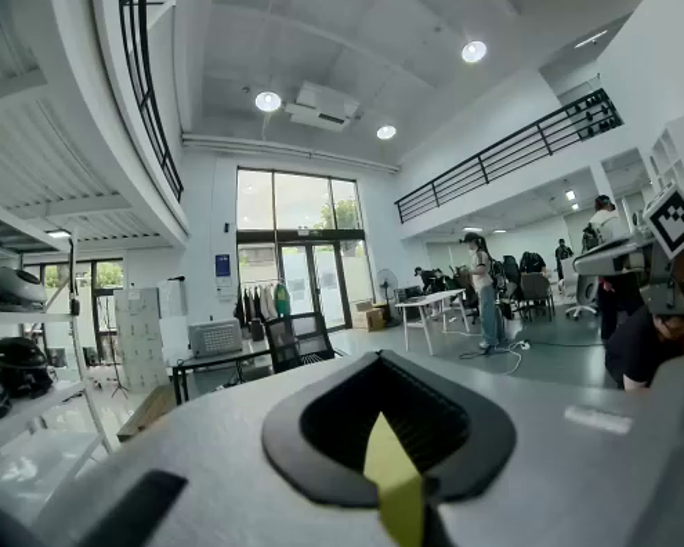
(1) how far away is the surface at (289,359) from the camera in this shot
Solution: about 153.1 centimeters
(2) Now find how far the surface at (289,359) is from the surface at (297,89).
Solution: about 532.3 centimeters
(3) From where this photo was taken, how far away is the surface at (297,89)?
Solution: about 372.1 centimeters
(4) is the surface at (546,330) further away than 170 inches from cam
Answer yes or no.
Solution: no
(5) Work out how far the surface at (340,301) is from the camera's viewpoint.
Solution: about 542.9 centimeters
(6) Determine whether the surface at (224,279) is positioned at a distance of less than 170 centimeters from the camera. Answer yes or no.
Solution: no
